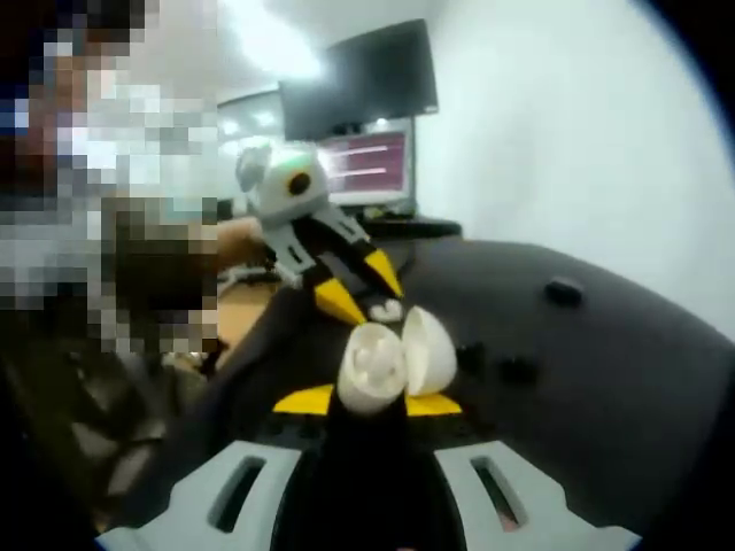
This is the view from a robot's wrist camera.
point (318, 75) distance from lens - 0.663 m
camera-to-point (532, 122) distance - 0.558 m
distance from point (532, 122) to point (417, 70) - 0.426 m
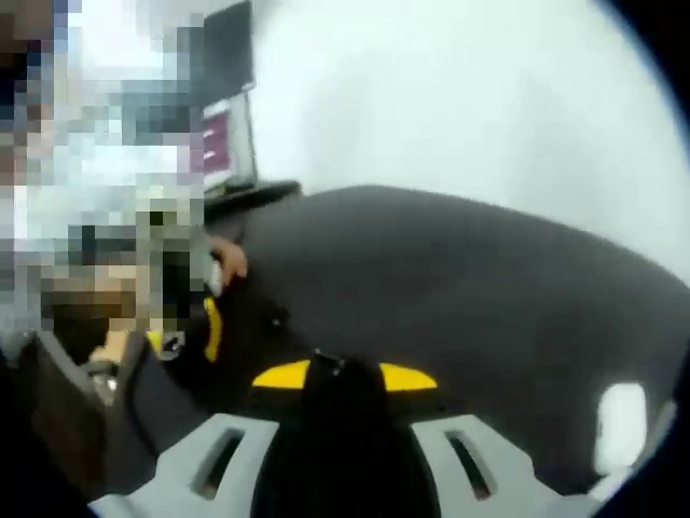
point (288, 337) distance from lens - 0.155 m
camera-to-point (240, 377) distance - 0.122 m
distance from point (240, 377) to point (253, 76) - 0.699 m
